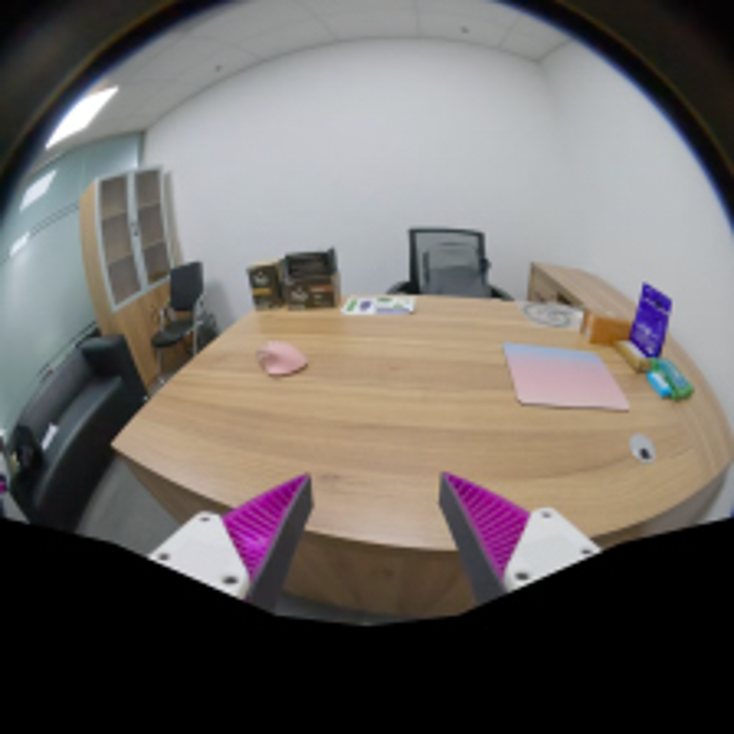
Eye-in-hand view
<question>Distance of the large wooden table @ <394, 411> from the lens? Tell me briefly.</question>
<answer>Close to 42.7 cm.</answer>
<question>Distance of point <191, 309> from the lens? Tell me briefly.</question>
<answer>Close to 201.0 cm.</answer>
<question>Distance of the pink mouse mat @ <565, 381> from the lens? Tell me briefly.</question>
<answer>Close to 44.2 cm.</answer>
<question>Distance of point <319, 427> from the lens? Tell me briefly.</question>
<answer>Close to 40.8 cm.</answer>
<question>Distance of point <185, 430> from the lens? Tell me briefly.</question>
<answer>Close to 40.6 cm.</answer>
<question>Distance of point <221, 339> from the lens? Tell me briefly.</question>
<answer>Close to 70.9 cm.</answer>
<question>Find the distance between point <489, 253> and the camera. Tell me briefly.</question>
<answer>Its depth is about 172.3 cm.</answer>
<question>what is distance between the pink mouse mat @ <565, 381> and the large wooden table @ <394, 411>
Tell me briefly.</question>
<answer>Looks like 33.1 cm.</answer>
